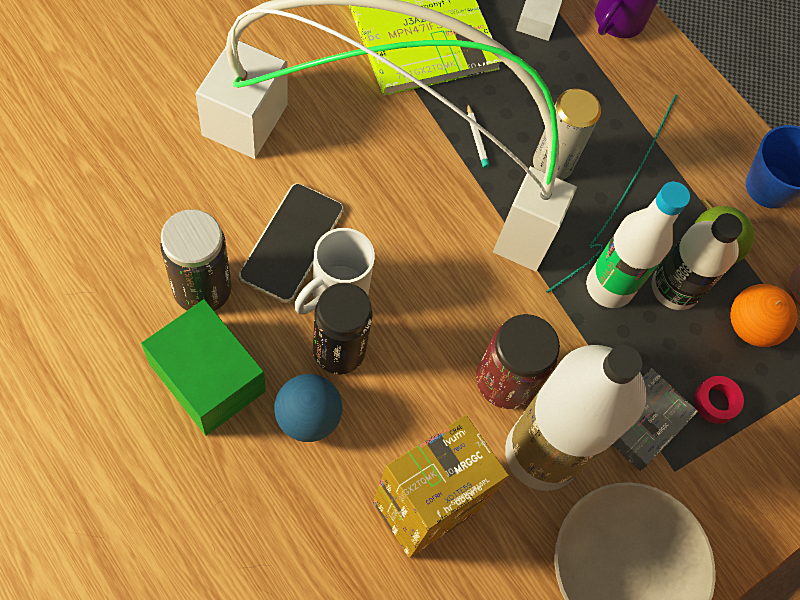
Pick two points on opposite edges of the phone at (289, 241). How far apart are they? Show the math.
Physical size ≈ 6.5 cm
Edge pixels: (266, 228), (313, 255)
Size in the image = sqrt((313 - 266)^2 + (255 - 228)^2) = 54 px
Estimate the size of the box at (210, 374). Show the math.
Physical size ≈ 12.2 cm
Edge pixels: (170, 322), (239, 410)
Size in the image = sqrt((239 - 170)^2 + (410 - 322)^2) = 112 px
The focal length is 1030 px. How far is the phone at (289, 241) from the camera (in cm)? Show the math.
Distance = focal length * physical size / size in the image = 1030 * 6.5 / 54 = 124.0 cm
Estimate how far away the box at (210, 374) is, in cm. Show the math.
Distance = focal length * physical size / size in the image = 1030 * 12.2 / 112 = 112.2 cm
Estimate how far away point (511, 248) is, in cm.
122.4
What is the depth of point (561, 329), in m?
1.22
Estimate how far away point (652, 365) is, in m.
1.22
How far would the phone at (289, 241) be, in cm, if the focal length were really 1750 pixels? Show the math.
Distance = focal length * physical size / size in the image = 1750 * 6.5 / 54 = 210.6 cm
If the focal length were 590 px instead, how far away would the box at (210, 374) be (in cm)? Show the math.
Distance = focal length * physical size / size in the image = 590 * 12.2 / 112 = 64.3 cm
